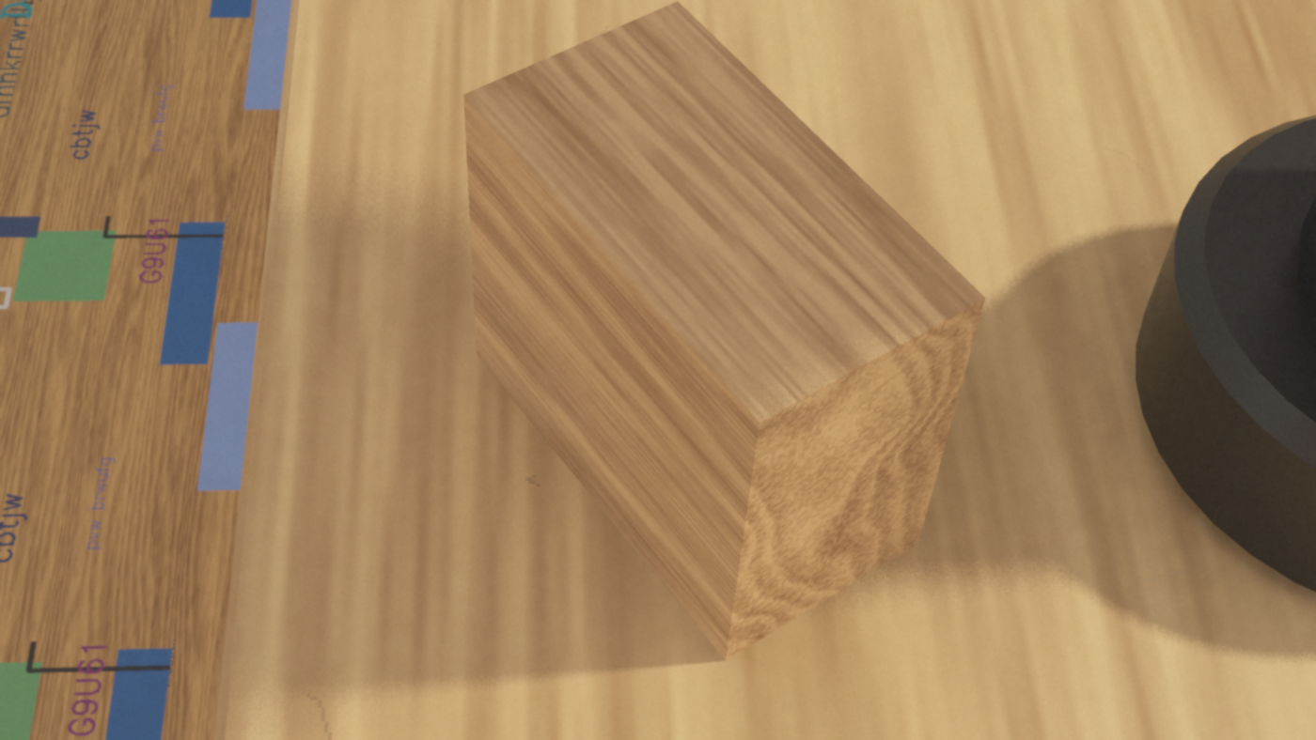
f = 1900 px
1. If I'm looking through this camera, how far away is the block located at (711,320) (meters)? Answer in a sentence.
From the lens, the block located at (711,320) is about 0.263 metres away.
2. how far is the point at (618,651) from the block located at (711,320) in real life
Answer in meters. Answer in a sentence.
The real-world distance between the block located at (711,320) and the point at (618,651) is approximately 0.066 metres.
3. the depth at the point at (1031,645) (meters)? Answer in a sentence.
Measured from the camera, the point at (1031,645) is 0.305 metres away.
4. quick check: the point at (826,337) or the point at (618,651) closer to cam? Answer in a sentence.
Looking at the point at (826,337) and the point at (618,651), what sits nearer the lens is the point at (826,337).
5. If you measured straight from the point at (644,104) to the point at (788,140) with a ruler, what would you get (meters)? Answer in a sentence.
The distance from the point at (644,104) to the point at (788,140) is 0.023 metres.
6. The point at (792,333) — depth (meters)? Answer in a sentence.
Seen from the camera, the point at (792,333) lies at a depth of 0.262 metres.
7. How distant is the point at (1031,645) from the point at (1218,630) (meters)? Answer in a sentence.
Going straight from the point at (1218,630) to the point at (1031,645) covers 0.031 metres.
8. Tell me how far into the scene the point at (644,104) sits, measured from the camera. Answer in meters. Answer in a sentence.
The distance between the lens and the point at (644,104) is 0.289 metres.
